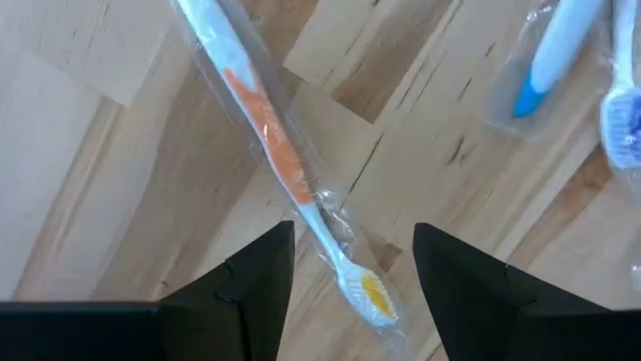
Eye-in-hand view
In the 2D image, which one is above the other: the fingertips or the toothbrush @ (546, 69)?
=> the toothbrush @ (546, 69)
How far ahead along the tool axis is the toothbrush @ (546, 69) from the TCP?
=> 3.9 cm
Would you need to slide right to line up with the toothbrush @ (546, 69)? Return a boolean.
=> true
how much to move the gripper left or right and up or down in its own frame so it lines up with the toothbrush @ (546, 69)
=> 7.9 cm right / 5.4 cm up
